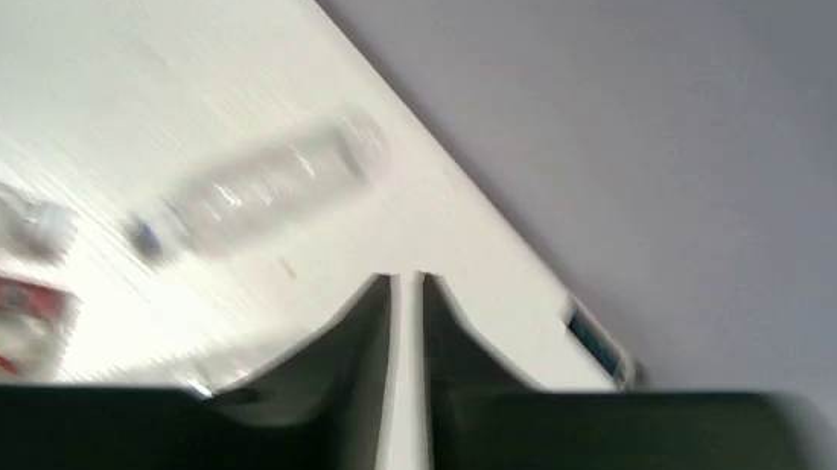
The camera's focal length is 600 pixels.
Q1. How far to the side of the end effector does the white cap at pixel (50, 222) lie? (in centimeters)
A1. left: 26.5 cm

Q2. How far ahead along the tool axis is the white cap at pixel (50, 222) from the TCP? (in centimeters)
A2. 18.0 cm

